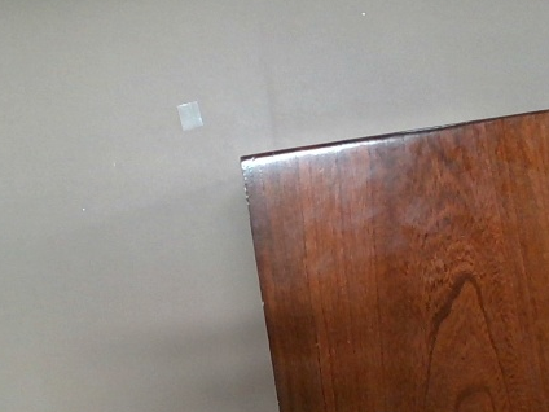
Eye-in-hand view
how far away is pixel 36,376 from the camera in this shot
The depth is 58.5 cm.
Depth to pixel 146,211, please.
Maybe 58.8 cm.
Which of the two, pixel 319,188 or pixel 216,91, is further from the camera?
My answer is pixel 216,91.
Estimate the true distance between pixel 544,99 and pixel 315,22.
I get 27.8 cm.
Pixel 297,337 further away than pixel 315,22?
no
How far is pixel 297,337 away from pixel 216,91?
About 32.3 cm, straight-line.
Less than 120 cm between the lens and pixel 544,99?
yes
